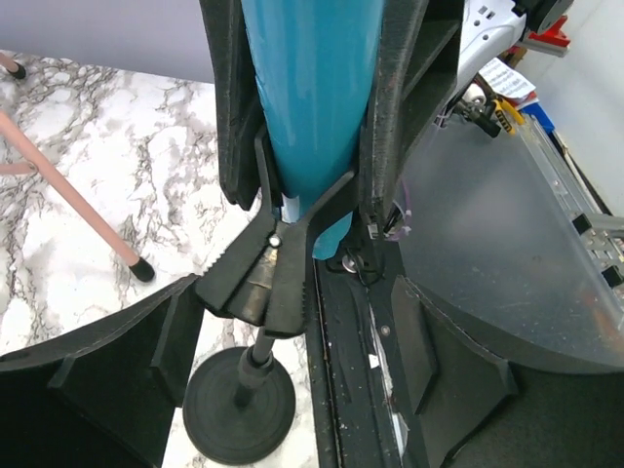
### Is the distance from the camera to the point at column 608, row 267 smaller than the distance from the camera to the point at column 440, row 58? Return a boolean.
false

### How do the point at column 14, row 270 and the point at column 149, row 354 compare, which is closer to the camera?
the point at column 149, row 354

### Is the distance from the camera to the point at column 508, row 108 greater than the distance to the point at column 182, row 35? Return a boolean.
true

### From the camera, how far is the point at column 97, row 435?
7.5cm

### I'd like to know the distance between the point at column 149, row 354 and the point at column 97, row 435.
2.5cm

